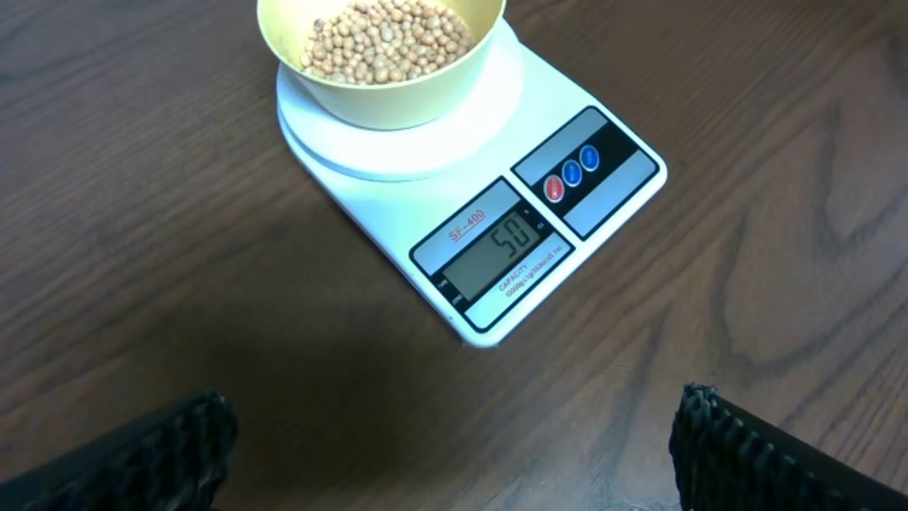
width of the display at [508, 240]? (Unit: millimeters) 21 millimeters.
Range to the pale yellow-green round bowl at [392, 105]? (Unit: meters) 0.212 meters.
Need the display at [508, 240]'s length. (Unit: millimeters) 50 millimeters.
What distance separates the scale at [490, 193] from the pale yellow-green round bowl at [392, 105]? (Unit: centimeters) 6.7 centimeters.
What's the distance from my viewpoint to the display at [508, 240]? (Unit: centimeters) 23.5 centimeters.
